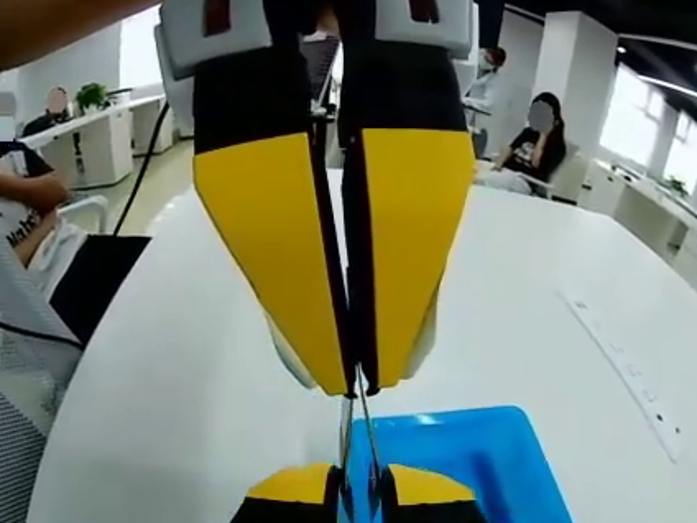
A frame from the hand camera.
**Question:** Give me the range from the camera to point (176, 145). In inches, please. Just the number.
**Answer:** 158.1

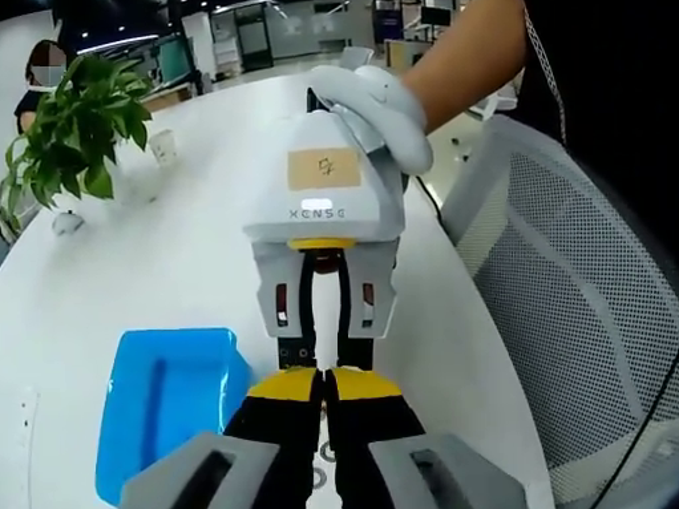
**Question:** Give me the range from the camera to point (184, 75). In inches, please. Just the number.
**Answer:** 47.4

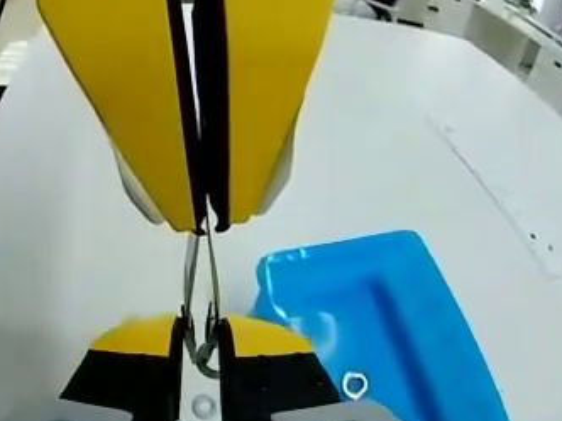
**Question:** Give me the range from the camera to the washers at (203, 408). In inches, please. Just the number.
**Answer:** 7.3

